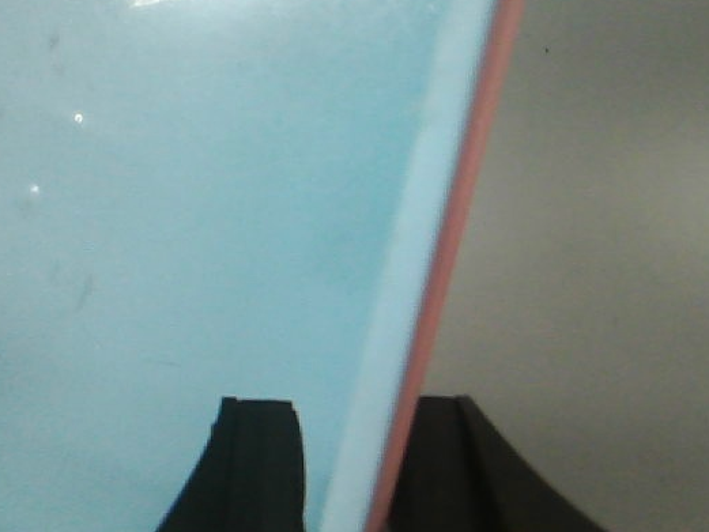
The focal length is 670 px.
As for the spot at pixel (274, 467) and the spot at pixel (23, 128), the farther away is the spot at pixel (23, 128).
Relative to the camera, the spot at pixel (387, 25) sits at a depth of 16.4 centimetres.
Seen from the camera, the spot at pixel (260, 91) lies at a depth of 18.4 centimetres.
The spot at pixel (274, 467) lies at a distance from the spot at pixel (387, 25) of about 11.5 centimetres.
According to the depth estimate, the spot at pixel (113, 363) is 19.5 centimetres from the camera.
